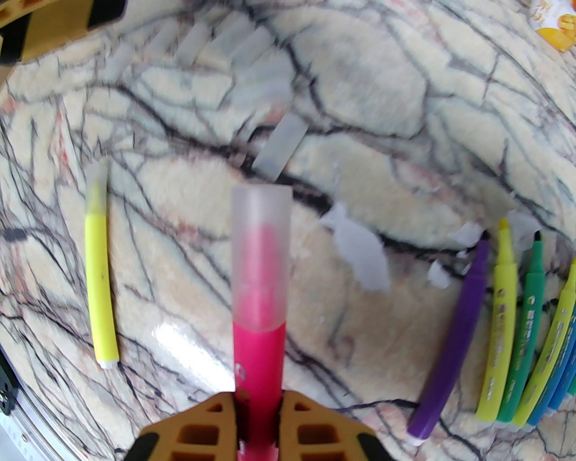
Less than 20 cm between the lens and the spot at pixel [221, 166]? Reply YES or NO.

YES

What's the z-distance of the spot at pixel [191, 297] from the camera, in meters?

0.162

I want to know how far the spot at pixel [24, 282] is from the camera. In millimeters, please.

194

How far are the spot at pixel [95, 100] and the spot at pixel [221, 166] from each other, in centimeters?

14.0

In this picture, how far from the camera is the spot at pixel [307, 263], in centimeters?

15.3

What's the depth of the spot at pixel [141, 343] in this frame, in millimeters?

164

